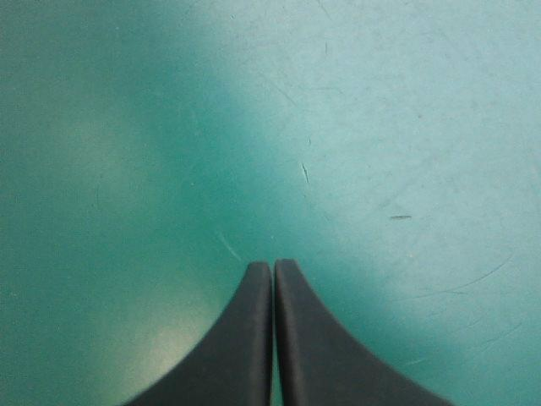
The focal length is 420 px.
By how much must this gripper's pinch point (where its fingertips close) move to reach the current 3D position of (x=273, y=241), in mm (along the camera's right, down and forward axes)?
(2, -2, 90)

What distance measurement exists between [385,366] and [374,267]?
13.6 centimetres

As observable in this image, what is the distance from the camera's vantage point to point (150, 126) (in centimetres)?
23.8

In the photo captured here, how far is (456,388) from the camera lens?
0.597 feet

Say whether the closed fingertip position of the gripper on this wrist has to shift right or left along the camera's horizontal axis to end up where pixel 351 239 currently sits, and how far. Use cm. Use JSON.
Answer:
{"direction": "right", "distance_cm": 3.9}

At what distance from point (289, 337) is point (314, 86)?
17.0 cm

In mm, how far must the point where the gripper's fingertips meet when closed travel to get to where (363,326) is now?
93

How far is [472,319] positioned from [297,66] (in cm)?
15.2

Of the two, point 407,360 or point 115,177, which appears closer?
point 407,360

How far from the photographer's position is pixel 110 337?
21.3 centimetres

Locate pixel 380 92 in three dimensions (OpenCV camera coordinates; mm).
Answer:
(59, -47, 219)

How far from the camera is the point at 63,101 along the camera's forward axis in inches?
9.93

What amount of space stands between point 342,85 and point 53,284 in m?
0.187

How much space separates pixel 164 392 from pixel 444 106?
0.195 m

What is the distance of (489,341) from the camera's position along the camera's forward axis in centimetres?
18.4

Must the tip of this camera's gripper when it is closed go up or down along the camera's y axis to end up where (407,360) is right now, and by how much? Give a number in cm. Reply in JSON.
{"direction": "down", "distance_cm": 4.8}

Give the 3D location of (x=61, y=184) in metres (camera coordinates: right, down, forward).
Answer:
(-0.117, 0.002, 0.239)

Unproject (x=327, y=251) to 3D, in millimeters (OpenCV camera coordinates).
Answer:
(30, 34, 205)

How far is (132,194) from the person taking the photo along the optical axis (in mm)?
230

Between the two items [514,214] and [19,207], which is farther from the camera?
[19,207]

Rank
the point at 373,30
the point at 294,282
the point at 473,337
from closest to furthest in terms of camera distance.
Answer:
the point at 294,282, the point at 473,337, the point at 373,30

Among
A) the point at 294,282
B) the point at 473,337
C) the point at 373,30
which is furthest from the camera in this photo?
the point at 373,30

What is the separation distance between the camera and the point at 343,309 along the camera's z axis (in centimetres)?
19.7

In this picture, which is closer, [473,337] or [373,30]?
[473,337]

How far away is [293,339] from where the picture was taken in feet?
0.255

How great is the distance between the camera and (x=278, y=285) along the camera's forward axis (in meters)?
0.100

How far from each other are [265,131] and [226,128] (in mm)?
22
